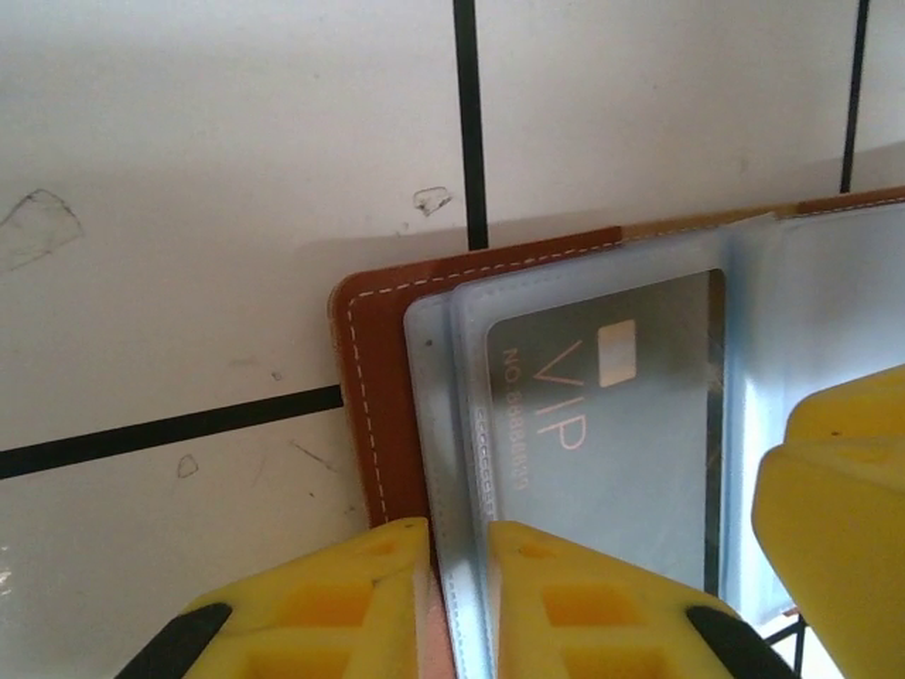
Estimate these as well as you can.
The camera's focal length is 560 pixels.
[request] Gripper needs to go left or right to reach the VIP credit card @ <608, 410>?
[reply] It's right for the VIP credit card @ <608, 410>.
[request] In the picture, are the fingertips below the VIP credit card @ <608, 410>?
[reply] Yes.
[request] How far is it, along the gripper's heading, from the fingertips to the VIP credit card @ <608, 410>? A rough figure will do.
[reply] Approximately 16 millimeters.
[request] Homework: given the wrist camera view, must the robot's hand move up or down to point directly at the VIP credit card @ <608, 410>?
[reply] Up.
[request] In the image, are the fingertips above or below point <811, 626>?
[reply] The fingertips appear above point <811, 626> in the image.
